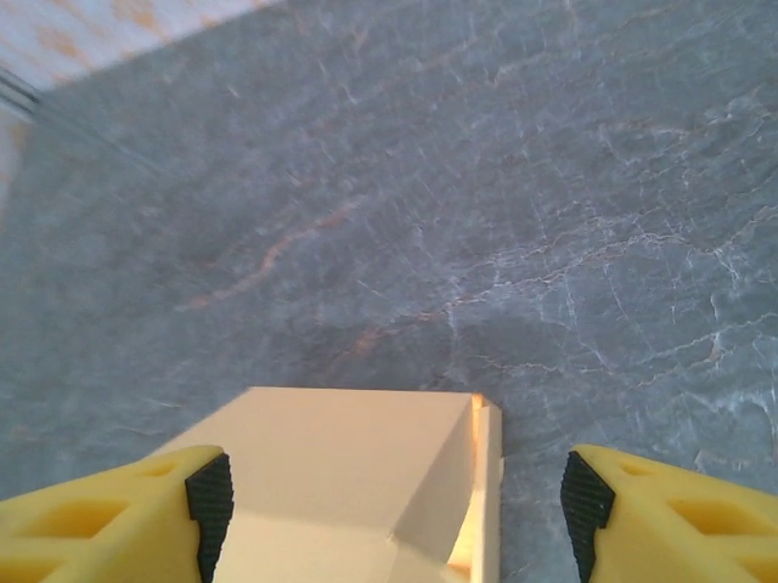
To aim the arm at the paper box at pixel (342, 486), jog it 2.0 cm left and 7.0 cm down.
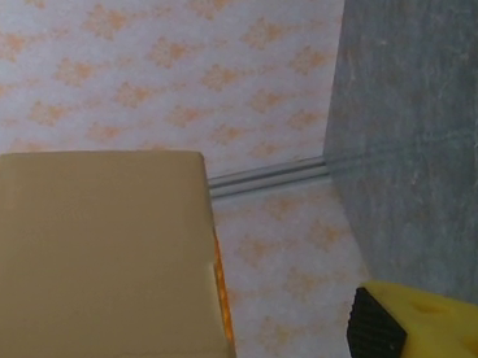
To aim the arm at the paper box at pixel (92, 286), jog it 1.2 cm left and 1.3 cm up.
